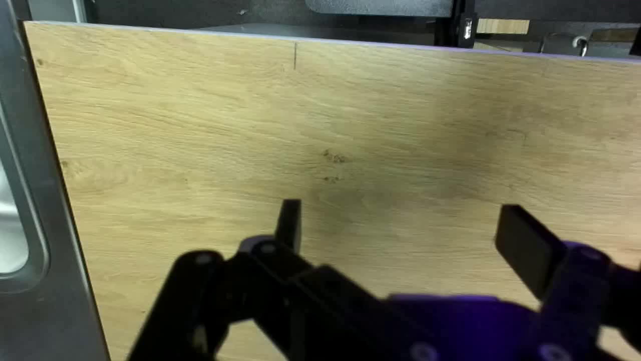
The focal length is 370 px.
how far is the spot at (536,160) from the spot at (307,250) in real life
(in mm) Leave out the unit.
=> 271
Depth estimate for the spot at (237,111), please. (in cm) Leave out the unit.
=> 39.1
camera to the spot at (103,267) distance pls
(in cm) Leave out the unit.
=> 50.8
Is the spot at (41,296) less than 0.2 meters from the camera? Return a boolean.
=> False
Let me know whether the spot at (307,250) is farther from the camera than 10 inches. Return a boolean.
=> True
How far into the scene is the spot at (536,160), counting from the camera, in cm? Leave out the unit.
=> 37.3
